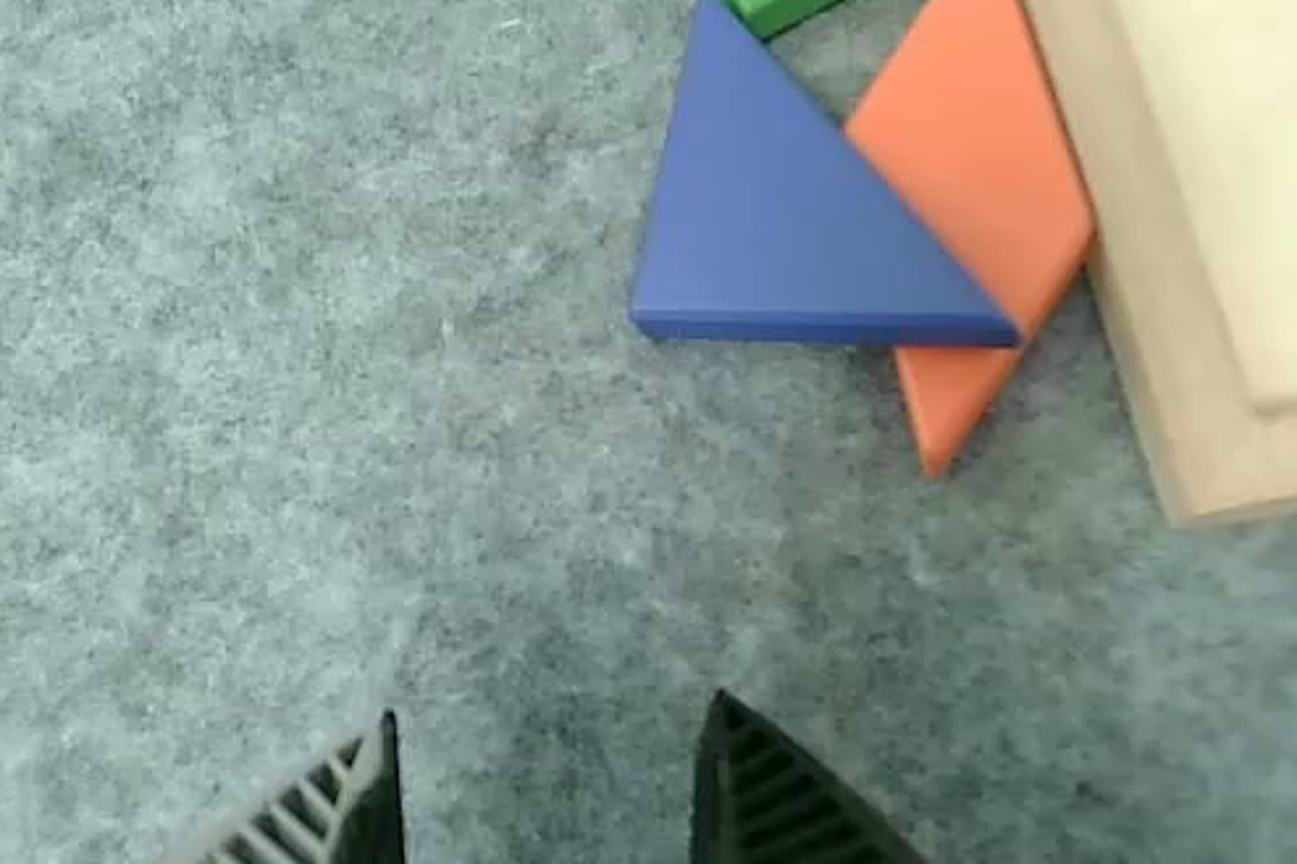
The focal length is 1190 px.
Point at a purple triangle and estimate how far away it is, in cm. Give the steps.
Position in the image: (796, 235)
Edges: (669, 337), (866, 159)
Span in the image = √((866 - 669)² + (337 - 159)²) = 266 px
Physical span ≈ 3.3 cm
Distance = focal length · physical span / span in the image = 1190 · 3.3 / 266 = 14.8 cm
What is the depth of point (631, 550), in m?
0.15
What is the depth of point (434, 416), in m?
0.16
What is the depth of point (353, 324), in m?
0.17
